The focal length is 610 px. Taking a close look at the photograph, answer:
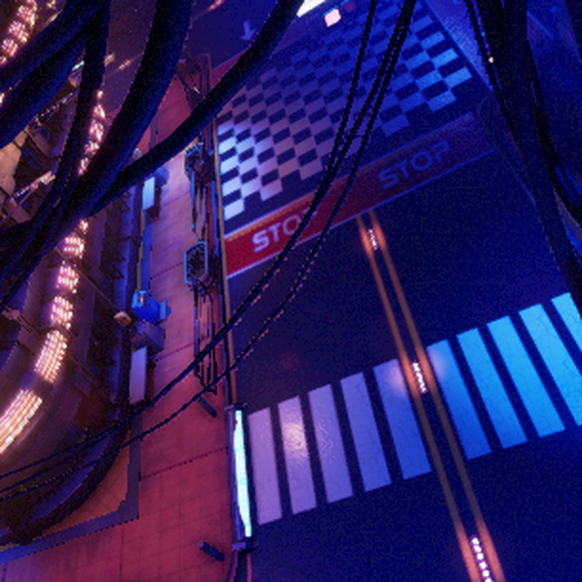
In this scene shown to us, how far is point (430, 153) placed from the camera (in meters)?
23.5

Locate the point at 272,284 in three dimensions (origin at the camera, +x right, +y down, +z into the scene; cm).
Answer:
(-77, -9, 2258)

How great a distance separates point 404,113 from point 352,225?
599 centimetres

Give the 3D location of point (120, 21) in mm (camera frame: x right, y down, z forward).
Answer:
(-14698, -22209, 53832)

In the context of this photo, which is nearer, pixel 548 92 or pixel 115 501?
pixel 115 501

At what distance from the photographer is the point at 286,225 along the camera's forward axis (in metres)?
24.6

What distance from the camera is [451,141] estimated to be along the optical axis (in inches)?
919

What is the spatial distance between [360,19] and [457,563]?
27560 mm

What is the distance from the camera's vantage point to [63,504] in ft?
61.5

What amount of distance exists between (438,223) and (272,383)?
749 cm

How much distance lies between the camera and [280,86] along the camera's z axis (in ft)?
107

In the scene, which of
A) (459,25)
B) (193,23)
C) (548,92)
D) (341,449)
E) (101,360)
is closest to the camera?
(341,449)

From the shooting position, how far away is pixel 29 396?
54.2 feet

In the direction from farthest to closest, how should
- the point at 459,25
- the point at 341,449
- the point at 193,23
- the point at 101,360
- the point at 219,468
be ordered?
the point at 193,23 → the point at 459,25 → the point at 101,360 → the point at 219,468 → the point at 341,449

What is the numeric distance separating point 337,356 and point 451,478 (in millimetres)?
5452

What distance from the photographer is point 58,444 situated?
59.2 ft

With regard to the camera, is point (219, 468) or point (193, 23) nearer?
point (219, 468)

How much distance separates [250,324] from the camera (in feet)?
71.2

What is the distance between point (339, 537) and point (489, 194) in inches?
469

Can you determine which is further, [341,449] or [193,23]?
[193,23]

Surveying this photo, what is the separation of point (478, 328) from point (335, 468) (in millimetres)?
5532

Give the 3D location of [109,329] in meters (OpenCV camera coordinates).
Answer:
(-7.30, 1.66, 23.61)

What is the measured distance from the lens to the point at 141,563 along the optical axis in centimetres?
1655
